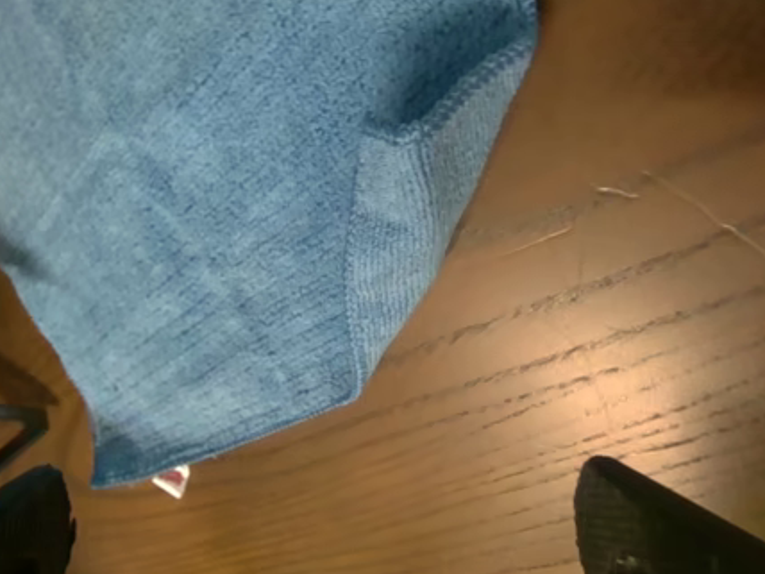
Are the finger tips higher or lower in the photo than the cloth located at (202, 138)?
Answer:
Lower.
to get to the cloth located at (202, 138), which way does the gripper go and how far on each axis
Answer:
1.7 inches to the left; 1.3 inches up; 6.0 inches forward.
